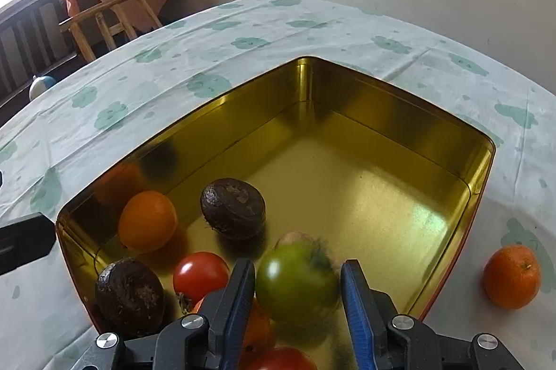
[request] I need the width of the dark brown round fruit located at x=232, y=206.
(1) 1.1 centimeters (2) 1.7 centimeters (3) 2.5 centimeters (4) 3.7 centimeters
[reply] (4) 3.7 centimeters
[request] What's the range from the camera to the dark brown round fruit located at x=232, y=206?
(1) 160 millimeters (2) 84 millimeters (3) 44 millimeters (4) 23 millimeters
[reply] (1) 160 millimeters
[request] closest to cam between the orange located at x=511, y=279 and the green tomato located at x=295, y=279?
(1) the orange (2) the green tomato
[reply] (2) the green tomato
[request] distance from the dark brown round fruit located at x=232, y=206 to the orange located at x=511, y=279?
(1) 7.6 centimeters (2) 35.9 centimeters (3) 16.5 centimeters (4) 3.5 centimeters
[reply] (3) 16.5 centimeters
